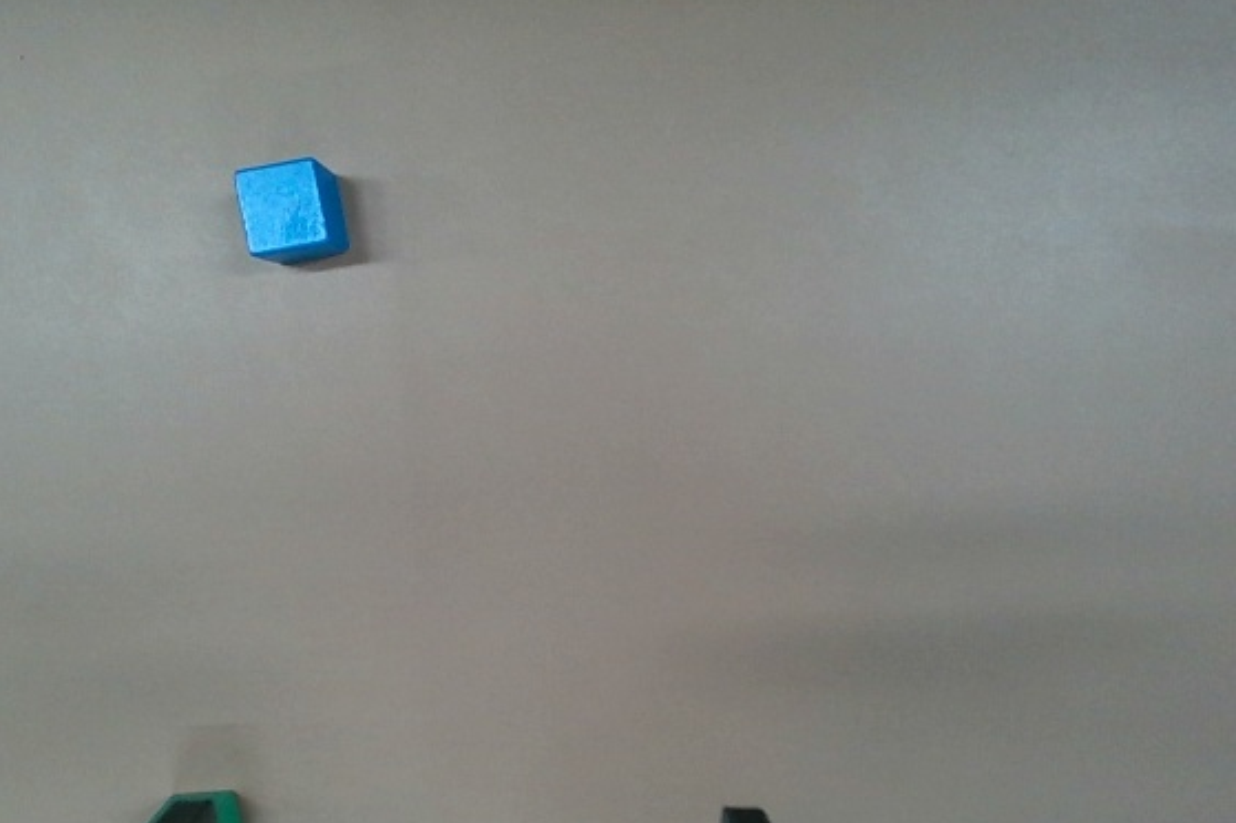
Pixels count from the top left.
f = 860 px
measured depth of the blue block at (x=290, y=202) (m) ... 0.50
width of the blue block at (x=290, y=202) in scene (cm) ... 6
